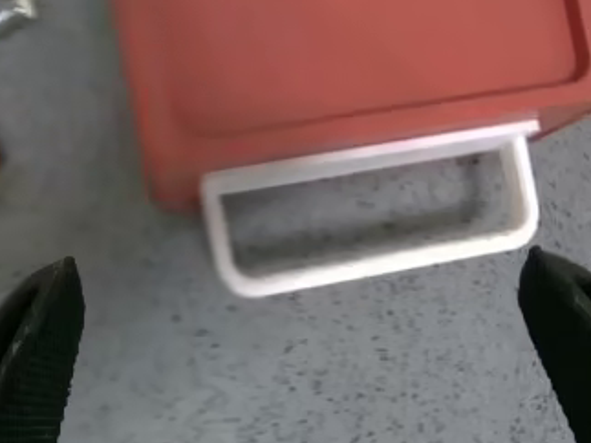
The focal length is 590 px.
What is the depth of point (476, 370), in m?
0.307
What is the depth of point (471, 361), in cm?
30.7
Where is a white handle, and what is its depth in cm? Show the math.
Pixel: (504, 136)
Opposite edges: (210, 239), (533, 184)
Span in pixels = sqrt((533 - 210)**2 + (239 - 184)**2) = 328 px
Real span ~ 14.8 cm
Distance = focal length * real span / span in pixels = 590 * 14.8 / 328 = 26.6 cm
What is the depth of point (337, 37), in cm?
23.2
